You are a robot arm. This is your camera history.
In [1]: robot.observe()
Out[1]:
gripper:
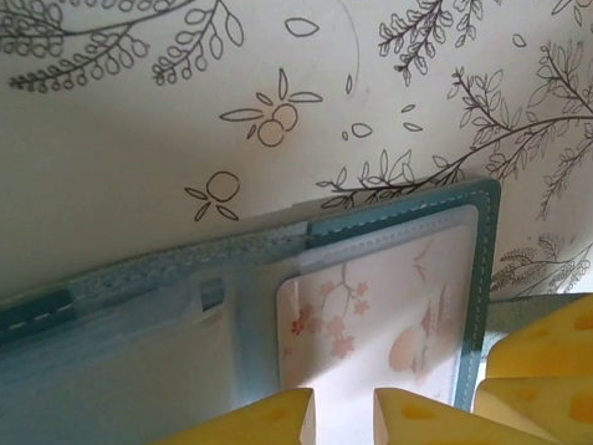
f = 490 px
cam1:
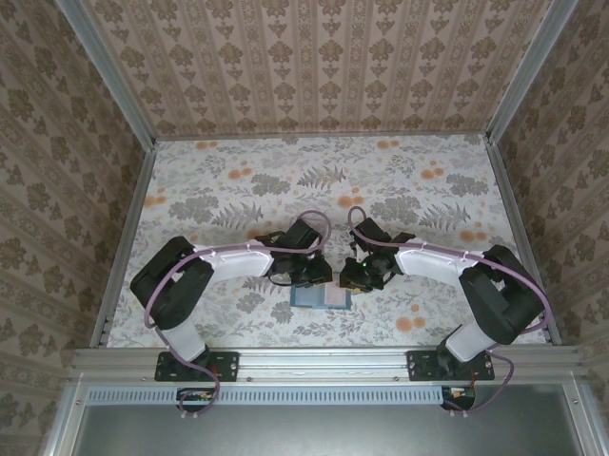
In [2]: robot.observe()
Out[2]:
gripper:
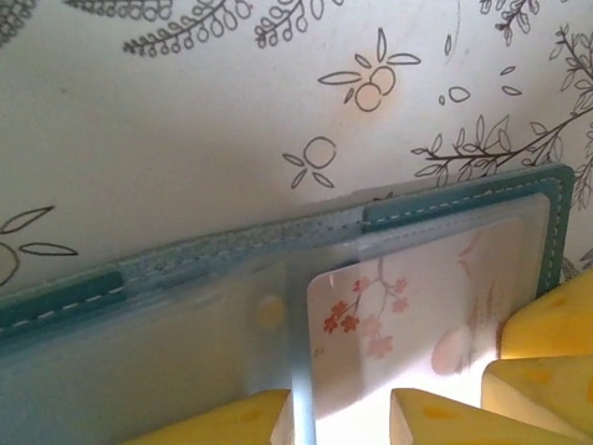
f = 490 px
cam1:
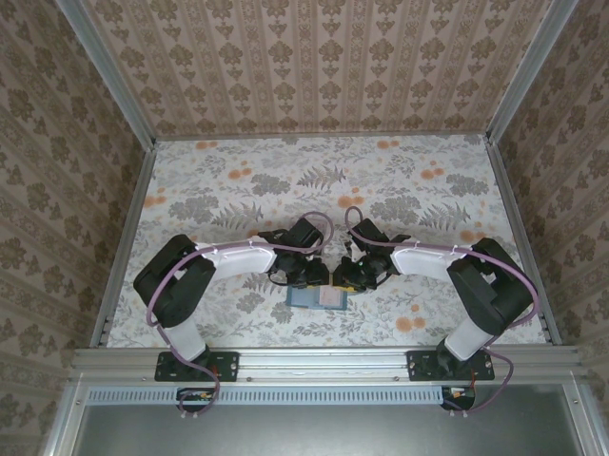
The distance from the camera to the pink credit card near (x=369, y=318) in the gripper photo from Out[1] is 0.108 m.
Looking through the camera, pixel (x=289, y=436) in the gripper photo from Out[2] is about 0.086 m away.
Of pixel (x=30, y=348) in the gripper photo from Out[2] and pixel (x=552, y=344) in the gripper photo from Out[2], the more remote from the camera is pixel (x=552, y=344) in the gripper photo from Out[2].
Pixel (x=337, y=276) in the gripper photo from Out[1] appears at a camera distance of 0.099 m.
